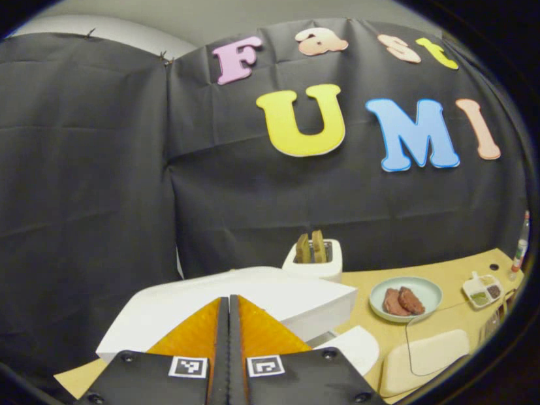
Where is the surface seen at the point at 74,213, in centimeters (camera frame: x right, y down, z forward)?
(-69.0, 4.3, 50.0)

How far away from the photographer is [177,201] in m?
0.970

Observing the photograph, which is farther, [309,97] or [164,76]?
[164,76]

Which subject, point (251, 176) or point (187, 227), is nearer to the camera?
point (251, 176)

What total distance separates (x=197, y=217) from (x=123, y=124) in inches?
24.63

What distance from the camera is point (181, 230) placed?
97.3 centimetres

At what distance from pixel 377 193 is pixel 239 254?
62.2 cm

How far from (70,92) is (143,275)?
3.293 feet

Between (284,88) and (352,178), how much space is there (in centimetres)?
48.8

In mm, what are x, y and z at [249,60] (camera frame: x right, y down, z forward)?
(-50, -779, 789)

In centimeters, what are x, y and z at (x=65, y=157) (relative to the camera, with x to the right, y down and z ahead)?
(-72.1, -20.2, 46.4)

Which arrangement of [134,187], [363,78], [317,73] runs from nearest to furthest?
[363,78] < [317,73] < [134,187]

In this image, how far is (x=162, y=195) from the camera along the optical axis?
0.929 m

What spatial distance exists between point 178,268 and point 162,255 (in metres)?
0.168

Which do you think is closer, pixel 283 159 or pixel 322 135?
pixel 322 135

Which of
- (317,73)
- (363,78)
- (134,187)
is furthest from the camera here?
(134,187)

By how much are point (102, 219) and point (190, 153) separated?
21.16 inches

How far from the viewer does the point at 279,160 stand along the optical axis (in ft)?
2.566

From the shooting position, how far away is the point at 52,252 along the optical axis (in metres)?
0.391

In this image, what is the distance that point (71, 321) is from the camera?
1.255 feet

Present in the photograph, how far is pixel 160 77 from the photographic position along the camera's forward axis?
92.5cm

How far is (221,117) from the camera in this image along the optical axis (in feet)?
2.803

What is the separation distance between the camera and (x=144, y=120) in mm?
834
